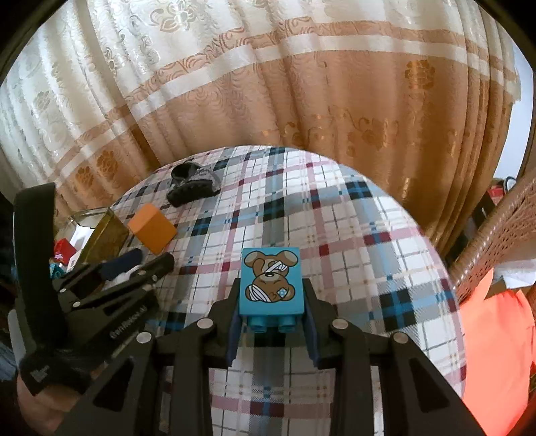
Which one is closer to the lens, the teal toy brick or the plaid cloth, in this image? Return JSON.
Answer:
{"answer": "teal toy brick"}
Ignore everything else; how wide is the teal toy brick, in m? A rough figure will do. Return JSON.
Answer:
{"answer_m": 0.03}
How far back from the lens is the orange block, in m? A rough figure will do. Return JSON.
Answer:
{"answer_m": 0.19}
